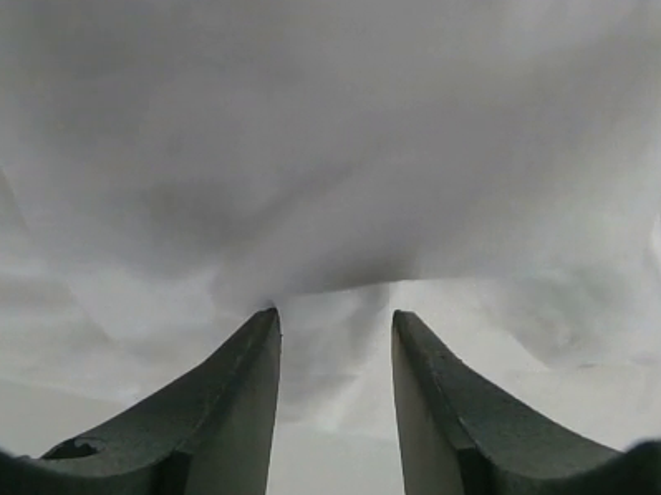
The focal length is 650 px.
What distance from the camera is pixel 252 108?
0.140 meters

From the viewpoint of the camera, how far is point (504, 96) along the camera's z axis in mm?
140

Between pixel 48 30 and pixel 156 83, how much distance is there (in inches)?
0.88

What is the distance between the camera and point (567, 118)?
0.142 meters

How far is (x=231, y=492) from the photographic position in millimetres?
97

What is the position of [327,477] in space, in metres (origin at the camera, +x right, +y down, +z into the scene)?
(-0.001, 0.083, 0.234)

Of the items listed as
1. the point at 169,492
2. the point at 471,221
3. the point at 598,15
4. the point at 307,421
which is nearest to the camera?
the point at 169,492

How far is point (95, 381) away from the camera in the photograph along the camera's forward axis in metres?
0.194

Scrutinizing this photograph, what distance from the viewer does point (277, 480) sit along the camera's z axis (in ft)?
0.766

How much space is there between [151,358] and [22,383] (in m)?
0.042

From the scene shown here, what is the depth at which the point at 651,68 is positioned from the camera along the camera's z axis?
0.135 m

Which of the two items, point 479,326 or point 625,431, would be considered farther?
point 625,431

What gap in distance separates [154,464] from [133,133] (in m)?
0.095

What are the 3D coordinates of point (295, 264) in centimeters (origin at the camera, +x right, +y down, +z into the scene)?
(-0.9, 0.4, 16.5)

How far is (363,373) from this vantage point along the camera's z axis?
193 mm

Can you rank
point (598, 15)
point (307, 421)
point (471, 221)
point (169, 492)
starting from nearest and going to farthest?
point (169, 492) → point (598, 15) → point (471, 221) → point (307, 421)

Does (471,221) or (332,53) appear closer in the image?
(332,53)

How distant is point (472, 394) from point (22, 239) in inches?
4.74

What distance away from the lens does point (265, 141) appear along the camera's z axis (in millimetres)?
145

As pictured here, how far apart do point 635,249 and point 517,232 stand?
0.031 meters

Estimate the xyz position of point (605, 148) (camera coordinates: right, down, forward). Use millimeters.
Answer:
(62, -22, 145)

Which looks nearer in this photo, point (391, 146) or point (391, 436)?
point (391, 146)

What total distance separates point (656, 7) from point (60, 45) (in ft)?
0.391
